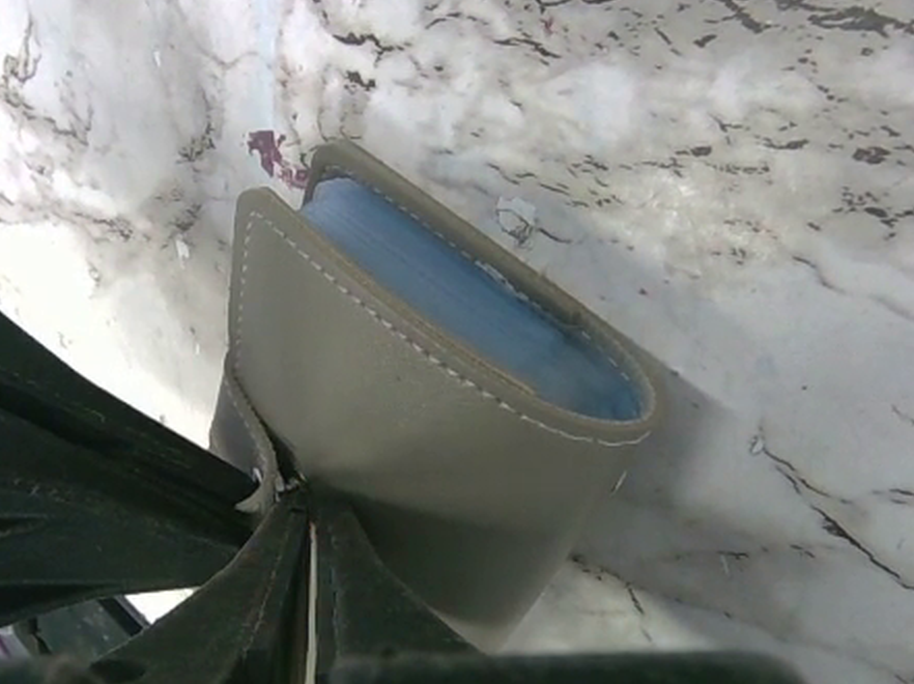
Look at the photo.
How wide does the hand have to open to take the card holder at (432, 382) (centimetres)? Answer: 4.9 cm
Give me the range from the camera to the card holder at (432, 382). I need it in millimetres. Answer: 117 mm
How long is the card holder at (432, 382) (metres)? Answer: 0.071 m
